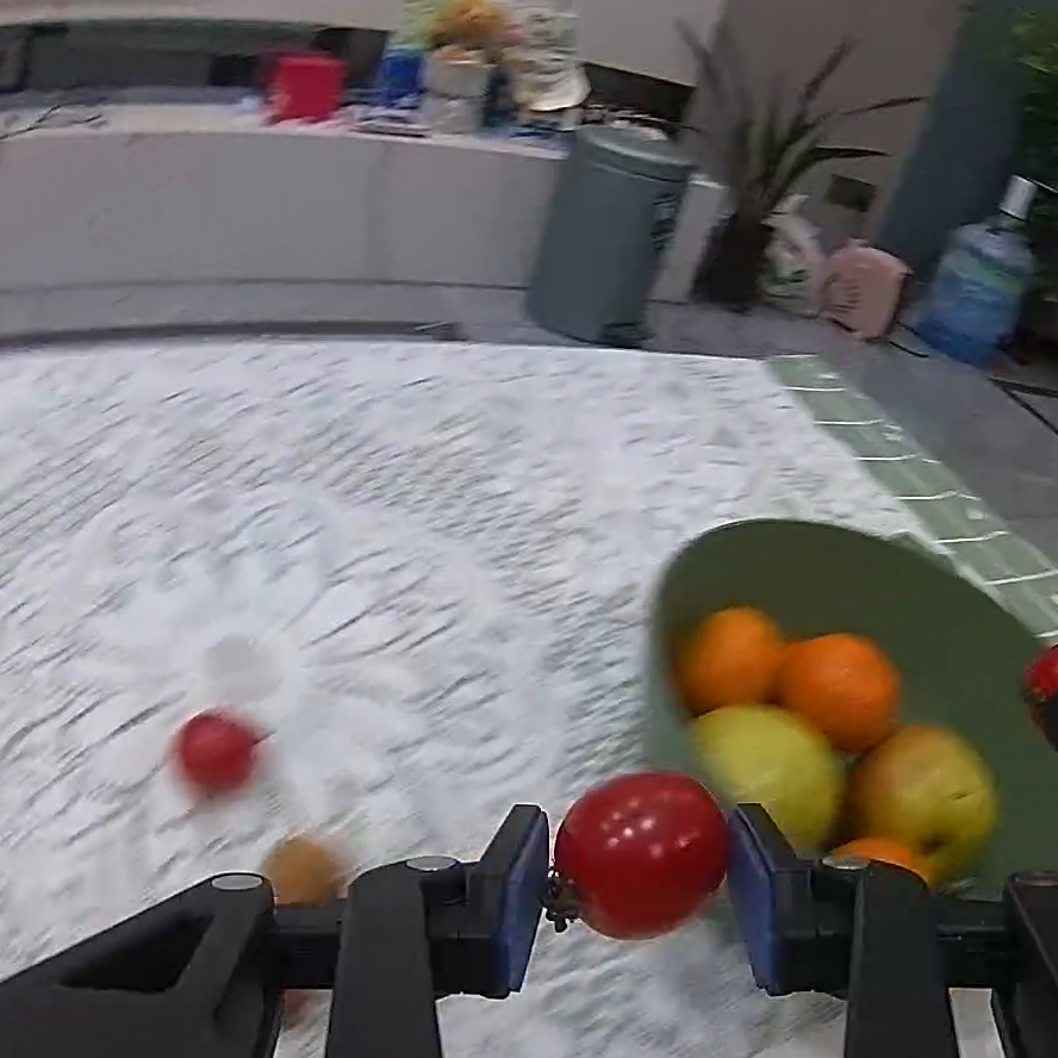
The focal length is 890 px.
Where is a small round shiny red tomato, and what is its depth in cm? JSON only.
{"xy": [642, 854], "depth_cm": 13.8}
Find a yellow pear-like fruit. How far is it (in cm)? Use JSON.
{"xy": [767, 773], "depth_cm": 28.5}
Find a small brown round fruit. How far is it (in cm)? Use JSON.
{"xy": [303, 870], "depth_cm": 24.8}
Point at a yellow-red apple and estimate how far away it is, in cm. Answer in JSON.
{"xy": [922, 792], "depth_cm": 30.7}
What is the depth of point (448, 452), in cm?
48.2
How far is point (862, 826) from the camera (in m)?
0.316
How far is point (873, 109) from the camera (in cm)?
198.2
